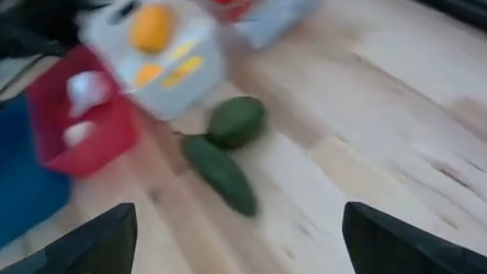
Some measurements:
### The green cucumber located at (216, 168): how wide?
3.7cm.

### What is the distance between the camera and the white basket located at (167, 95)?
45.5cm.

### What's the camera depth reading for the green cucumber located at (216, 168)?
39.6cm.

